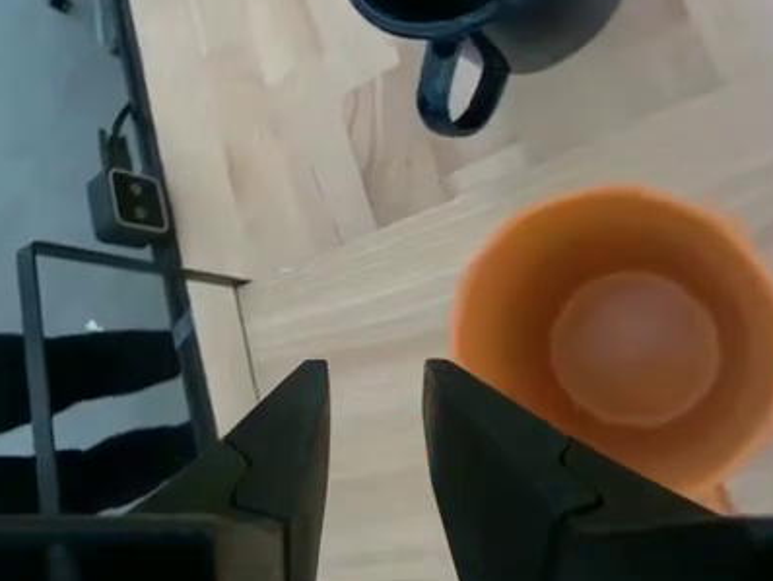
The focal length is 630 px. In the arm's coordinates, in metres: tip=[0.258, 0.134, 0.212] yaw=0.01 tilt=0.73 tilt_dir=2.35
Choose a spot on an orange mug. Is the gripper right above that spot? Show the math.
Orange mug: pixel (626, 321)
Going straight down, the gripper lands at: (575, 375)
Offset right in the image ≈ 0.020 m
Offset up in the image ≈ 0.021 m
Image right, in the arm's axes = (cos(yaw), sin(yaw)) = (cos(0.01), sin(0.01)) = (1.000, 0.010)
Image up, in the arm's axes = (-sin(yaw), cos(yaw)) = (-0.010, 1.000)
Move = offset right · image right + offset up · image up = 0.020 · (1.000, 0.010) + 0.021 · (-0.010, 1.000) = (0.020, 0.021) m
New position = tip + move = (0.258, 0.134) + (0.020, 0.021) = (0.278, 0.155) m
Distance to move = √(0.020² + 0.021²) = 0.029 m
Lined up (within 0.02 m)? 0.029 ≥ 0.02, so no
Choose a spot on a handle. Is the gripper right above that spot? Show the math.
Handle: pixel (443, 49)
Going straight down, the gripper lands at: (575, 375)
Offset right in the image ≈ -0.029 m
Offset up in the image ≈ 0.118 m
Image right, in the arm's axes = (cos(yaw), sin(yaw)) = (cos(0.01), sin(0.01)) = (1.000, 0.010)
Image up, in the arm's axes = (-sin(yaw), cos(yaw)) = (-0.010, 1.000)
Move = offset right · image right + offset up · image up = -0.029 · (1.000, 0.010) + 0.118 · (-0.010, 1.000) = (-0.030, 0.118) m
New position = tip + move = (0.258, 0.134) + (-0.030, 0.118) = (0.228, 0.252) m
Distance to move = √((-0.030)² + 0.118²) = 0.122 m
Lined up (within 0.02 m)? 0.122 ≥ 0.02, so no
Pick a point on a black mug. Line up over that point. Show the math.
Black mug: pixel (513, 8)
Going straight down, the gripper lands at: (575, 375)
Offset right in the image ≈ 0.000 m
Offset up in the image ≈ 0.120 m
Image right, in the arm's axes = (cos(yaw), sin(yaw)) = (cos(0.01), sin(0.01)) = (1.000, 0.010)
Image up, in the arm's axes = (-sin(yaw), cos(yaw)) = (-0.010, 1.000)
Move = offset right · image right + offset up · image up = 0.000 · (1.000, 0.010) + 0.120 · (-0.010, 1.000) = (-0.001, 0.120) m
New position = tip + move = (0.258, 0.134) + (-0.001, 0.120) = (0.257, 0.254) m
Distance to move = √((-0.001)² + 0.120²) = 0.120 m
Already lined up (within 0.02 m)? 0.120 ≥ 0.02, so no
